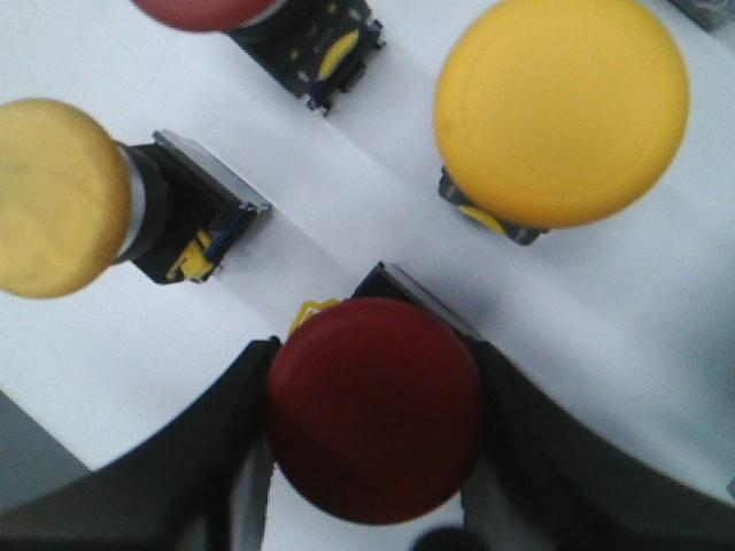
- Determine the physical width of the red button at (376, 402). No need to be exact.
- Approx. 4 centimeters
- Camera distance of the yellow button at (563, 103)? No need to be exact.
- Approx. 9 centimeters
